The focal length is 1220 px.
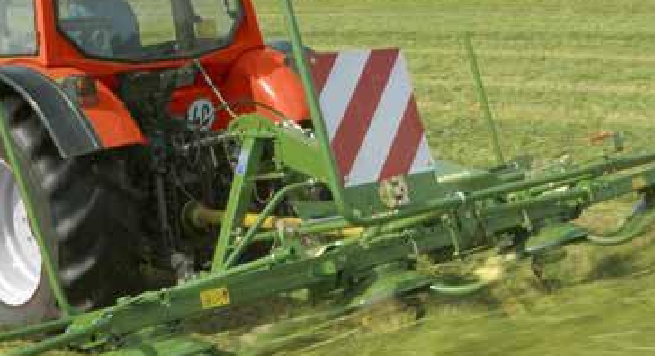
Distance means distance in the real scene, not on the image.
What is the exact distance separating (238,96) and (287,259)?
6.01 ft

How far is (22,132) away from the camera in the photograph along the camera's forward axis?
179 inches

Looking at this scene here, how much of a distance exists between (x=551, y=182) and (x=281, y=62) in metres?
1.67

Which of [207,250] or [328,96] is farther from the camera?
[207,250]

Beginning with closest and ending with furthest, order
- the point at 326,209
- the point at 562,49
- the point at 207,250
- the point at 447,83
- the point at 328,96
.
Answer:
1. the point at 328,96
2. the point at 326,209
3. the point at 207,250
4. the point at 447,83
5. the point at 562,49

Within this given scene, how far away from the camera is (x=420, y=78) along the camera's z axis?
13.3 metres

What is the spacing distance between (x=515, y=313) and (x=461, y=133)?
5500mm

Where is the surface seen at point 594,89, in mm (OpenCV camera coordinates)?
(2541, -858, 11504)

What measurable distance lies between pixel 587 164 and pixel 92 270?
184 centimetres

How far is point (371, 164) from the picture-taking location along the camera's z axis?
11.8 ft

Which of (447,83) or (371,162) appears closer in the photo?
(371,162)

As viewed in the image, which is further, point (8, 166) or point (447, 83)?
point (447, 83)

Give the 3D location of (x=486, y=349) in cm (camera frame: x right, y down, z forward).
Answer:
(44, 48, 335)

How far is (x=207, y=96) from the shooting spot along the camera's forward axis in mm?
5287

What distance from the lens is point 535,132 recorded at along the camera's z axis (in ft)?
29.9

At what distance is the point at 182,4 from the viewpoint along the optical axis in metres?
5.36

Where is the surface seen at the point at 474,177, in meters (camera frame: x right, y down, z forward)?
(0.56, -0.01, 4.67)

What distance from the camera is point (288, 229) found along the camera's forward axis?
12.2ft

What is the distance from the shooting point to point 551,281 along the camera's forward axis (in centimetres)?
444

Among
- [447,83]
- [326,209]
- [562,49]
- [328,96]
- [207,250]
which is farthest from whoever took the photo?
[562,49]

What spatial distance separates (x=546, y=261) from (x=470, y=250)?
1.18 ft

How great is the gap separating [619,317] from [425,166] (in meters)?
0.74

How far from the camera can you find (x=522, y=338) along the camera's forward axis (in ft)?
11.2
